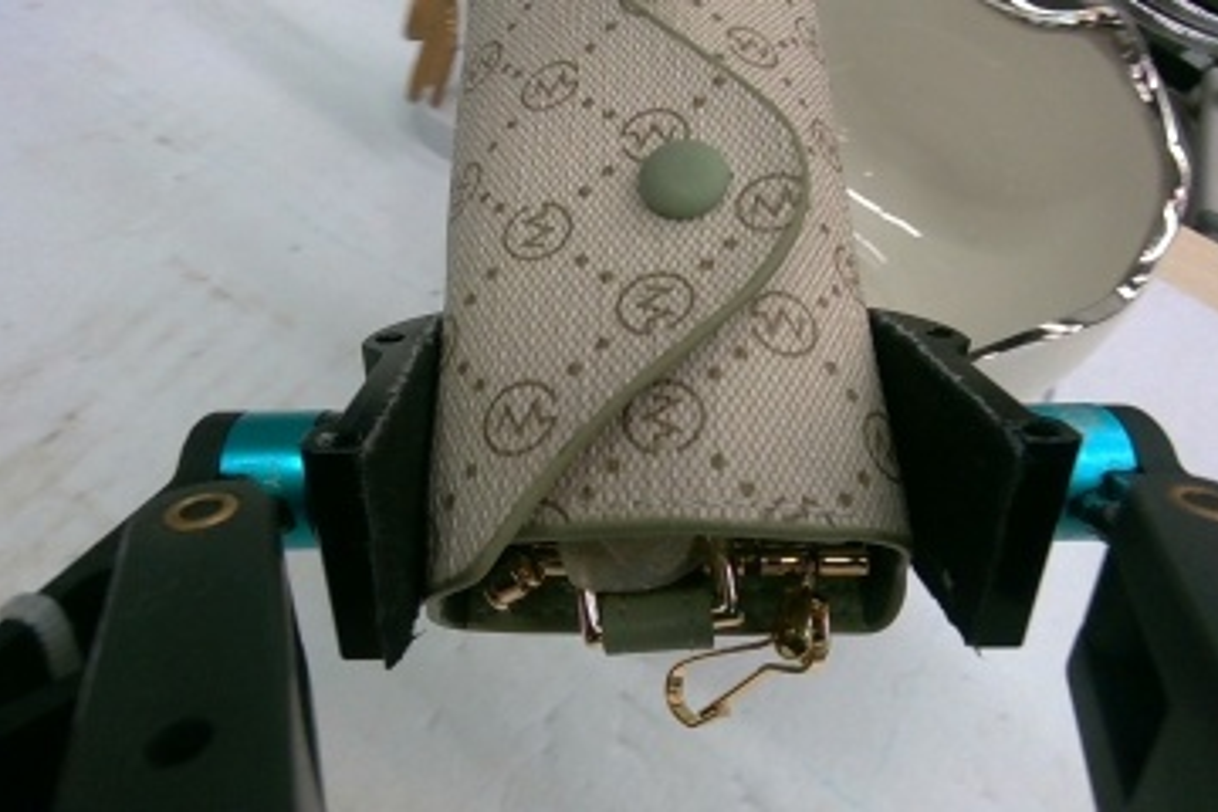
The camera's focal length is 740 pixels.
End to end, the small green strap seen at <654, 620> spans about 1.2 centimetres.
